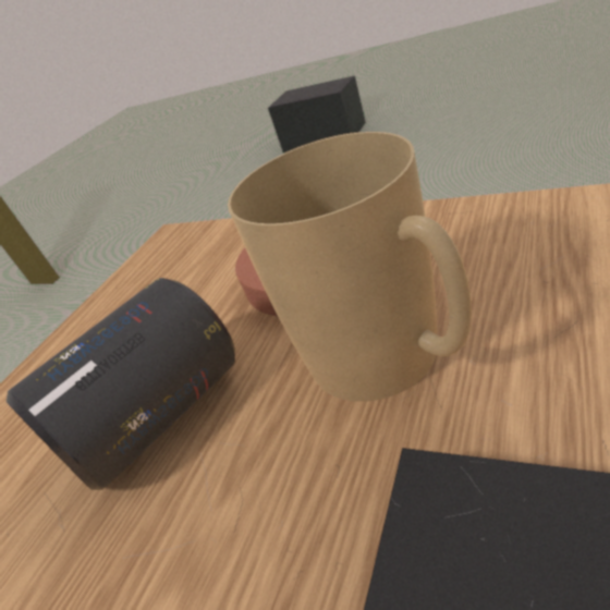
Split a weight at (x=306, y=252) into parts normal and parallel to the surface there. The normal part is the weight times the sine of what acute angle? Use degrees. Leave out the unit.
0
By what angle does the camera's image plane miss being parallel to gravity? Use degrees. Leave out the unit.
35
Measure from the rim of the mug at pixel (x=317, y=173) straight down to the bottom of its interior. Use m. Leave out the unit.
0.114
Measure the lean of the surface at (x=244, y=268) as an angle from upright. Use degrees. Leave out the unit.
90
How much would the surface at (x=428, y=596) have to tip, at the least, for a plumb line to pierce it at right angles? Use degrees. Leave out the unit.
0
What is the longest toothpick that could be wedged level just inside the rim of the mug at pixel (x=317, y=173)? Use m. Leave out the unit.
0.089
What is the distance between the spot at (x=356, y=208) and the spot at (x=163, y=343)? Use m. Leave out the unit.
0.136
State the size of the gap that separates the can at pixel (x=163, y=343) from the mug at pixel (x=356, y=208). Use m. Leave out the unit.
0.036
